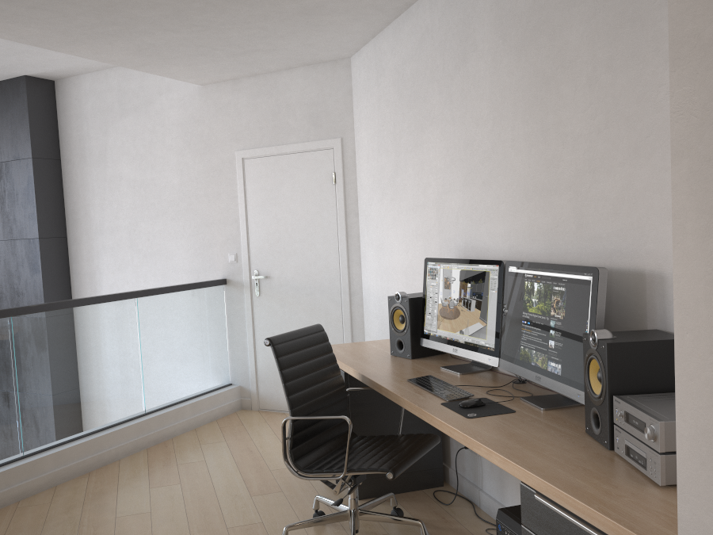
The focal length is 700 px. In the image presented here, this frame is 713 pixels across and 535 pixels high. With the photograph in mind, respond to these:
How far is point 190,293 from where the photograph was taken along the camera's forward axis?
17.9 ft

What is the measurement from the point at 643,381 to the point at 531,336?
2.23ft

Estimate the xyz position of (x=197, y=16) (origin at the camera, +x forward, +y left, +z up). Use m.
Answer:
(3.98, 0.90, 1.42)

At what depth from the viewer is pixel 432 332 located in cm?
358

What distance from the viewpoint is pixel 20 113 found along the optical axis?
637 cm

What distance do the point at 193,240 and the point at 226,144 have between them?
2.86ft

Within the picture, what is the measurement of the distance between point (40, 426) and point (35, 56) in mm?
3169

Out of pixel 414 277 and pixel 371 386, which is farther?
pixel 414 277

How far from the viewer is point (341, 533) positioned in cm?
335

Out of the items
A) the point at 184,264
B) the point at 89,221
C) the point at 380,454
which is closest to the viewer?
the point at 380,454

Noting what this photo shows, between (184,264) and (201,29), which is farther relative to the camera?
(184,264)

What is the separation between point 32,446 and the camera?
4162 millimetres

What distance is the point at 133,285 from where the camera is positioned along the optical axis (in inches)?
249

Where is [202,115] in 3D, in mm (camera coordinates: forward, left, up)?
(5819, 1279, 1261)

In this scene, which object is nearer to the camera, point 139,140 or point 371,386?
point 371,386

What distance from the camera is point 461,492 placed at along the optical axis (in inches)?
149

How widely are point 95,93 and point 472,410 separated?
16.8ft

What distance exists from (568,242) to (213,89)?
3853mm

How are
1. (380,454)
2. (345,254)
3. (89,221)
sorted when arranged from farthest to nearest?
(89,221) → (345,254) → (380,454)

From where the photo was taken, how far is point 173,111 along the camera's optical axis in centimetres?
596

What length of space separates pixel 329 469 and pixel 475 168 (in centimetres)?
157

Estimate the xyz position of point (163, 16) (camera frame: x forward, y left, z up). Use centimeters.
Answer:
(395, 108, 141)

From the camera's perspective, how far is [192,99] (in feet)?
19.2
